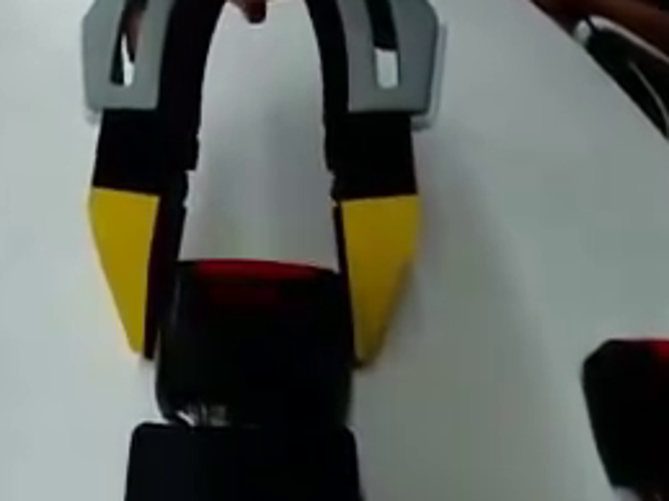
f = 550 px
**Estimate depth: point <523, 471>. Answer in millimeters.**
About 147 mm

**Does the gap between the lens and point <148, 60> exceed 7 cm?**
Yes

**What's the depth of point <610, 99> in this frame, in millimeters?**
About 333 mm

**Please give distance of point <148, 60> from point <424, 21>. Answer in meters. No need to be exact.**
About 0.08 m

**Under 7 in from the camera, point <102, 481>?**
Yes

